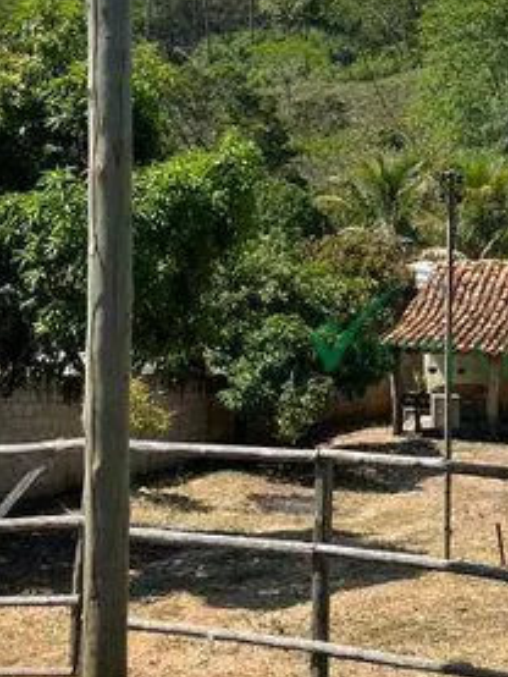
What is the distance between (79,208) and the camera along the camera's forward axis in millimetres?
9170

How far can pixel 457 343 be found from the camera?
22.1 metres

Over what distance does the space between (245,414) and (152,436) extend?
227 centimetres

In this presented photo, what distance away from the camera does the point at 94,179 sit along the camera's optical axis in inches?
184

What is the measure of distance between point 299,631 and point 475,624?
1.22 metres

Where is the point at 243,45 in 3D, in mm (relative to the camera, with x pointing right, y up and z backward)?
(-570, 15375, -63027)

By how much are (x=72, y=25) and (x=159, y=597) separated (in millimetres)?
5043

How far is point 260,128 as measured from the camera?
32696mm

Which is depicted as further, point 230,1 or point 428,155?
point 230,1

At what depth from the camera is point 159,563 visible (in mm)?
11331

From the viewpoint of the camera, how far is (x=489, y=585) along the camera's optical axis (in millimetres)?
9634

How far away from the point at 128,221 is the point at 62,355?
5468 millimetres

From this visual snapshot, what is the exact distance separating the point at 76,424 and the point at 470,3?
38931mm

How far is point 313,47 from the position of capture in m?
61.4

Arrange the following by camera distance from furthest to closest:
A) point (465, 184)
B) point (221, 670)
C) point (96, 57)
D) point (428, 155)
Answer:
point (428, 155), point (465, 184), point (221, 670), point (96, 57)

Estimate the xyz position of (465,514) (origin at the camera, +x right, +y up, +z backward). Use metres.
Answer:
(2.61, -2.17, -14.84)

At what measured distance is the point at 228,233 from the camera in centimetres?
995

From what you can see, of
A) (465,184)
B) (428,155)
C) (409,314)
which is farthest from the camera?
(428,155)

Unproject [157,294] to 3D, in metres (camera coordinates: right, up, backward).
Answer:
(-0.74, 0.35, -9.52)

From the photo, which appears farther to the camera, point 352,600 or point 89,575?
point 352,600

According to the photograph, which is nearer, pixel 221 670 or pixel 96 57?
pixel 96 57

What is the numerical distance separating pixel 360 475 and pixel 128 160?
1374 cm

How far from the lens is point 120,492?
484 cm
